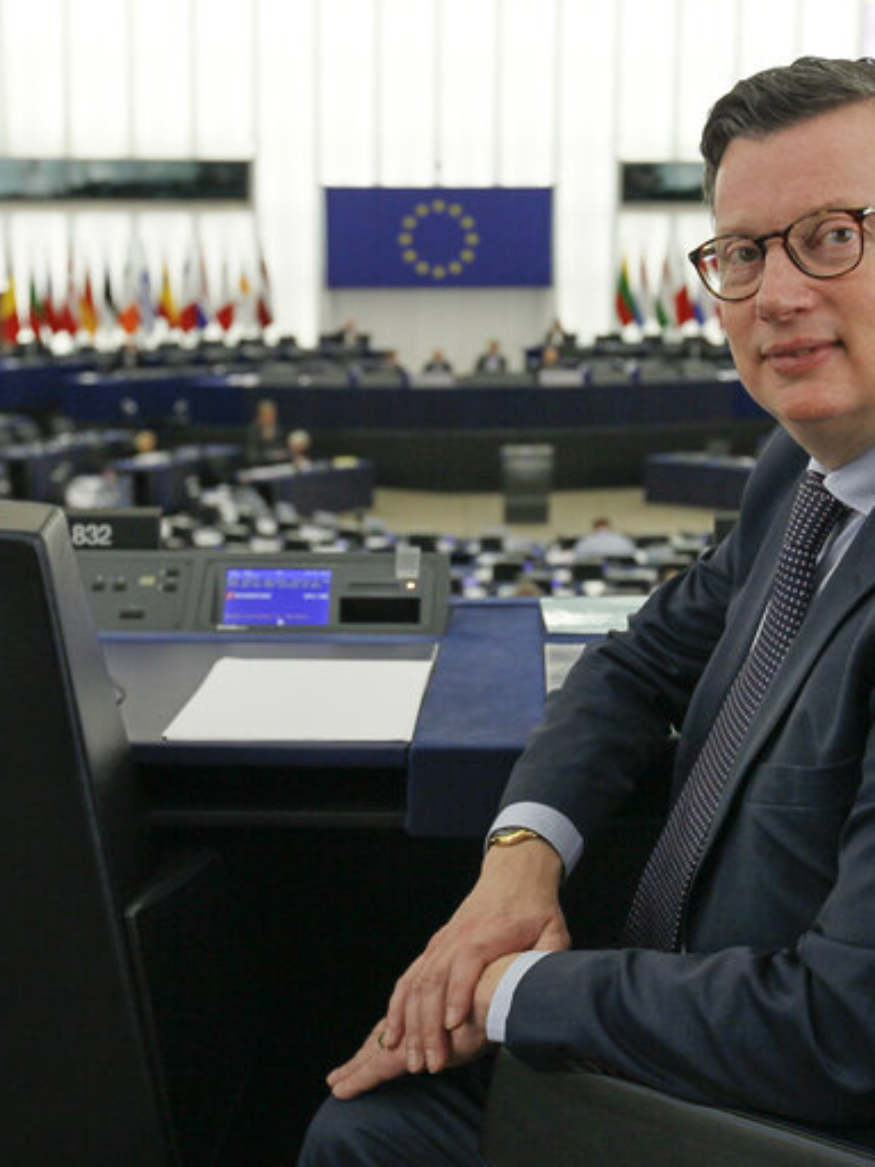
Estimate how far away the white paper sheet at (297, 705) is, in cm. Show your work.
Endpoints: (187, 700), (422, 699)
Real size ≈ 30.5 cm
Size in the image = sqrt((422 - 187)^2 + (700 - 699)^2) = 235 px
Focal length ≈ 1570 px
Depth = focal length * real size / size in the image = 1570 * 30.5 / 235 = 203.8 cm
